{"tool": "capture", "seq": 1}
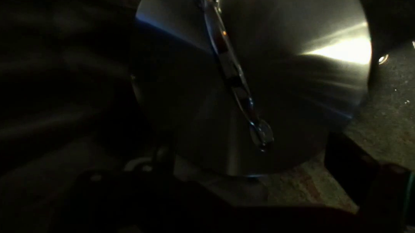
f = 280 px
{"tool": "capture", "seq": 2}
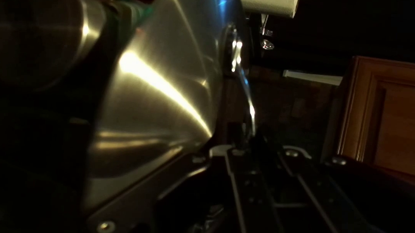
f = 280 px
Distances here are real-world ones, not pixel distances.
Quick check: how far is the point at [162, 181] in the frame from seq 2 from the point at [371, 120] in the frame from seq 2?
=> 90.9 cm
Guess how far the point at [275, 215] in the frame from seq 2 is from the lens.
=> 8.1 cm
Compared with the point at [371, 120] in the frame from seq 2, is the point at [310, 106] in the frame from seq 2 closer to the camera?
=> no
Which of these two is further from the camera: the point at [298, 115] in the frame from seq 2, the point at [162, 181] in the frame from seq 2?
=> the point at [298, 115] in the frame from seq 2
